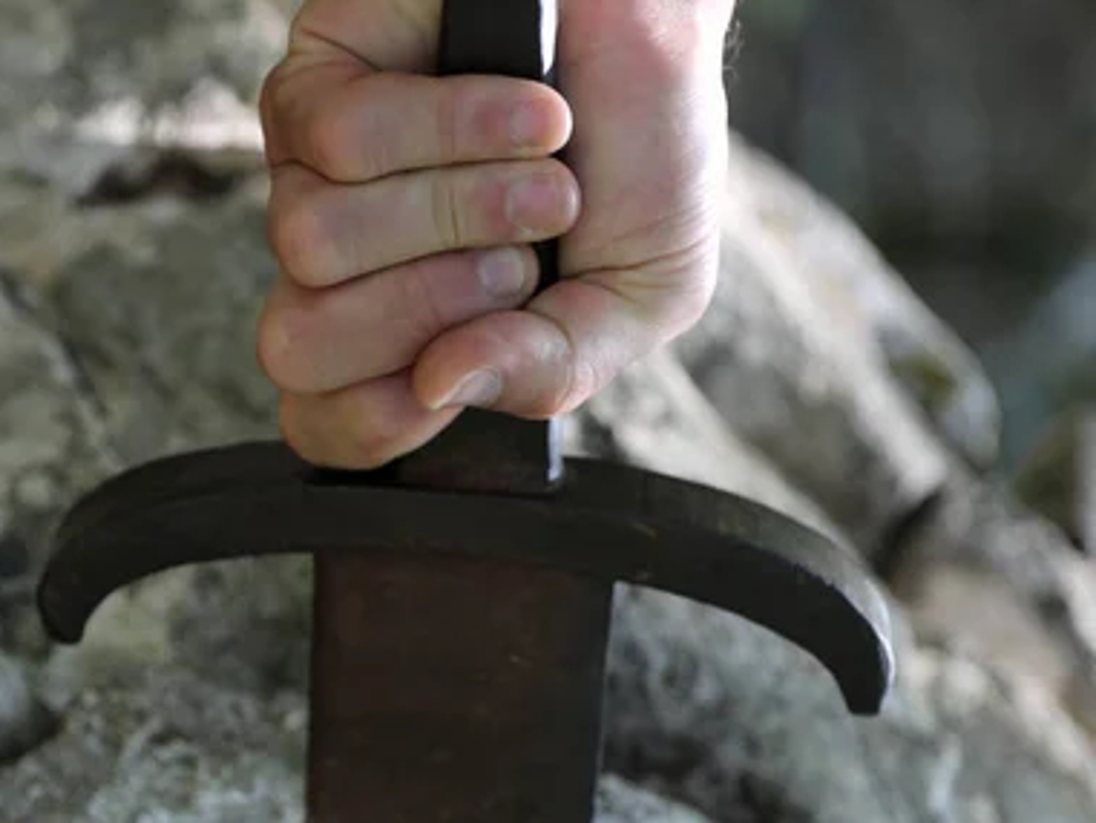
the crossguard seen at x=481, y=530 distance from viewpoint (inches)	29.2
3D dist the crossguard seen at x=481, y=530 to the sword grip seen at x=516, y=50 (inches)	4.6
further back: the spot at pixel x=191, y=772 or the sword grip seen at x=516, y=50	spot at pixel x=191, y=772
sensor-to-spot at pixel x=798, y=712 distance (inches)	35.7
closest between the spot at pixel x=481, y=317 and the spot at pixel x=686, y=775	spot at pixel x=481, y=317
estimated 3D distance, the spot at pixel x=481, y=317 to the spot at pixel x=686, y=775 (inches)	9.0
